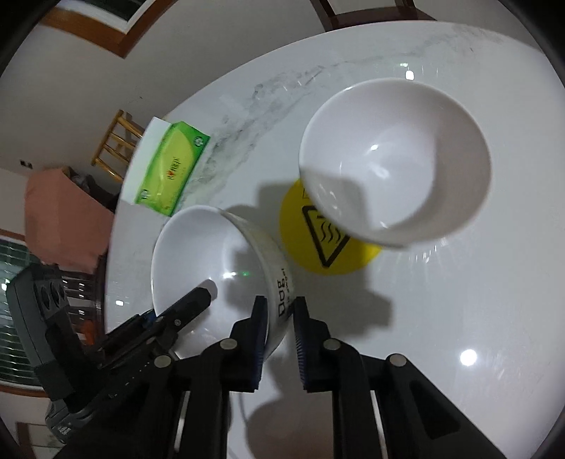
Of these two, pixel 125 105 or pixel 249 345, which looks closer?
pixel 249 345

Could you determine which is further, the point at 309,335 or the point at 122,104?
the point at 122,104

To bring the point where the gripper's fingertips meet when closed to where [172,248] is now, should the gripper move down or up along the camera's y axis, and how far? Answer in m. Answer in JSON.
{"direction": "up", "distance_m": 0.033}

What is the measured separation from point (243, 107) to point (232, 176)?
123 millimetres

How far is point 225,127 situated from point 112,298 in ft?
1.606

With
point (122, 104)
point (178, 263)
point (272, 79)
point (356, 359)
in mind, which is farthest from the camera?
point (122, 104)

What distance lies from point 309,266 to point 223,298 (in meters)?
0.077

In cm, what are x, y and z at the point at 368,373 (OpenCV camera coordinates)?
(3.2, 4.7, 6.4)

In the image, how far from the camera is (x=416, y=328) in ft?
0.408

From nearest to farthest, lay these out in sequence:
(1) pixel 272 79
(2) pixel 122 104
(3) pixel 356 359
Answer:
1. (3) pixel 356 359
2. (1) pixel 272 79
3. (2) pixel 122 104

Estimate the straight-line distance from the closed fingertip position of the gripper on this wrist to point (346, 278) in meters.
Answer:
0.060

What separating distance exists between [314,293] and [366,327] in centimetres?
5.0

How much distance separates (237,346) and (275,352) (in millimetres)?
117

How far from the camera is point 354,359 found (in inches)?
2.62

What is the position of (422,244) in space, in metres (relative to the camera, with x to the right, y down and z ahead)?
(0.066, 0.000, 0.084)

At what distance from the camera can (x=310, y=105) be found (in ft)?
0.682

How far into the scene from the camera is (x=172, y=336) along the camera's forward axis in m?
0.125

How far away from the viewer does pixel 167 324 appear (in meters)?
0.126

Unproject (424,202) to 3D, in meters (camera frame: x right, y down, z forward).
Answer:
(0.111, -0.032, 0.136)

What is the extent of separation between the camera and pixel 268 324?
10.0 cm

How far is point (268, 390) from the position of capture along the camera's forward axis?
0.172 metres

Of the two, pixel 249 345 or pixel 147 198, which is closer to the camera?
pixel 249 345

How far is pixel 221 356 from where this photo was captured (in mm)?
70

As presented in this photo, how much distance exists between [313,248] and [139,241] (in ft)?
1.149

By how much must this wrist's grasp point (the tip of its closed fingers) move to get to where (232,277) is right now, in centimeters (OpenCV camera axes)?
(-3.9, -0.9, 4.6)

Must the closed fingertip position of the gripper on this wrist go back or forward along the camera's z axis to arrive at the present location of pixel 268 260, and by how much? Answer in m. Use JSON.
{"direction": "back", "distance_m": 0.021}

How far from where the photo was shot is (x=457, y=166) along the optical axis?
9.7cm
